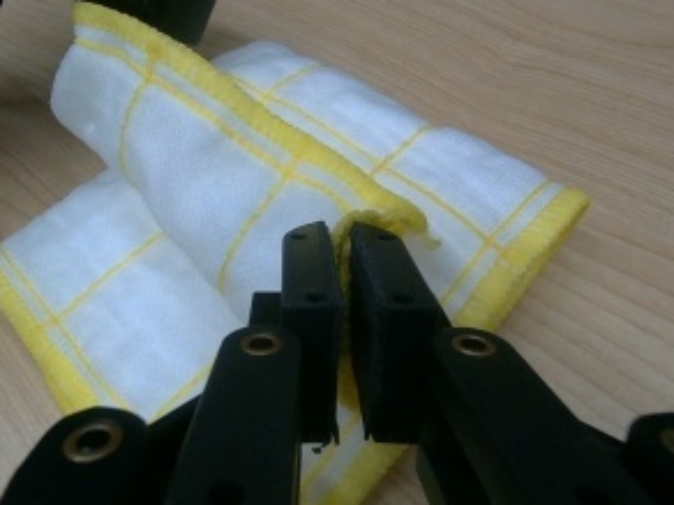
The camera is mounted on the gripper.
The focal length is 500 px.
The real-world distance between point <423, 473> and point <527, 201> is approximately 8 centimeters.
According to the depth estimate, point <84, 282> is 15 centimeters from the camera.
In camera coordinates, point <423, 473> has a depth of 8 centimeters.
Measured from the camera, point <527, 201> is 13 centimeters away.
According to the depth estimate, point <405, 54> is 21 centimeters from the camera.
